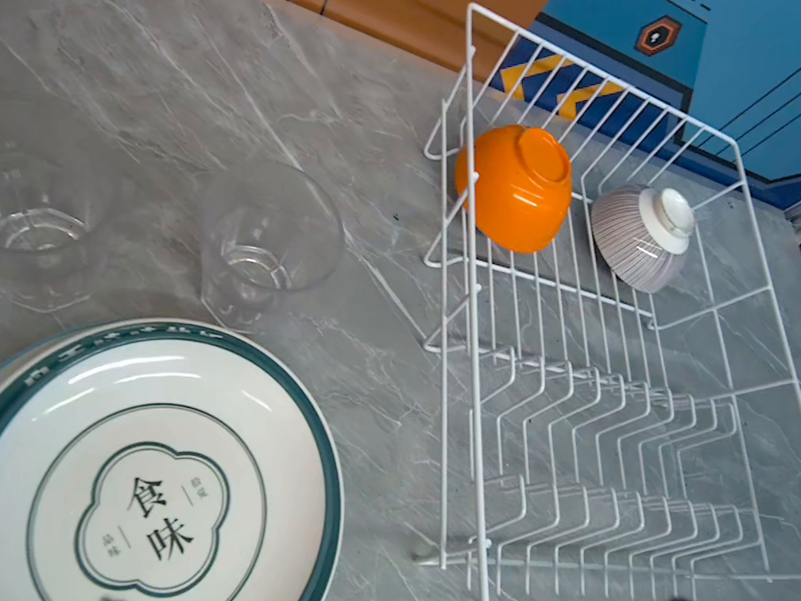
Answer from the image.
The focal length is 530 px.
Side to side, the width of the orange bowl seen at (x=522, y=204) is about 8.5 centimetres.
Out of the white ribbed-line bowl seen at (x=644, y=264) and the plate seen at (x=141, y=400), the one further from the camera is the white ribbed-line bowl.
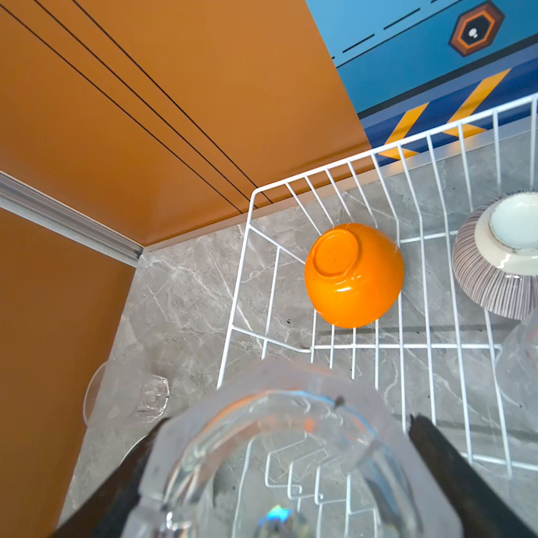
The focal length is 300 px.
Out of the striped bowl seen at (x=514, y=283) and the orange bowl seen at (x=355, y=266), the one further from the camera is the orange bowl.
